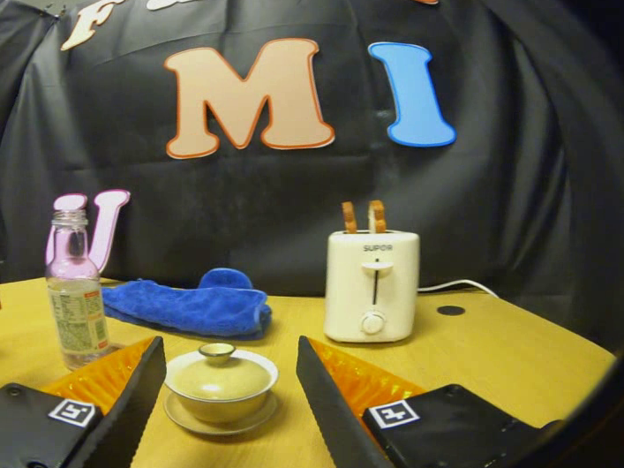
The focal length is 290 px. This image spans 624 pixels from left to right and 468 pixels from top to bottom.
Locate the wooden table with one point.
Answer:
(521, 373)

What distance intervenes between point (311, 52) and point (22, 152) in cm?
106.4

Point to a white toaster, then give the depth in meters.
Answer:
(371,287), 0.358 meters

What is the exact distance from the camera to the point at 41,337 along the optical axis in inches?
9.48

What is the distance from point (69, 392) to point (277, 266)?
58.4 centimetres

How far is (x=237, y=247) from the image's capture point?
64.4 centimetres

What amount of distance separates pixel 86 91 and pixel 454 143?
1045 millimetres

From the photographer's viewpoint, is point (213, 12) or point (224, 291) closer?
point (224, 291)

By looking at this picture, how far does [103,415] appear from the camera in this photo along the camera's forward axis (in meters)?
0.054

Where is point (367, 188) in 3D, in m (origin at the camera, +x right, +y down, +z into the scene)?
(0.124, -0.109, 0.606)

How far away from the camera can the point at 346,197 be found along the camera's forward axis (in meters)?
0.612

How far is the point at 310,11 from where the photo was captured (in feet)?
1.823

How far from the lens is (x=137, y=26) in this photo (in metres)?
0.541

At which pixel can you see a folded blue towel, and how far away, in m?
(189, 305), 0.412 m

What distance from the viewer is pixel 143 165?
1.951 ft

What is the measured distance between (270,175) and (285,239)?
167 millimetres

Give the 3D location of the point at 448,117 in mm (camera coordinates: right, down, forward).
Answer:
(337, -291, 559)

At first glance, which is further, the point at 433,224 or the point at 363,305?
the point at 433,224

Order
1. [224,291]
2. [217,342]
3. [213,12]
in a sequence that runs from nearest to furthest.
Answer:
[217,342]
[224,291]
[213,12]

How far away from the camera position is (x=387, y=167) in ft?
1.944
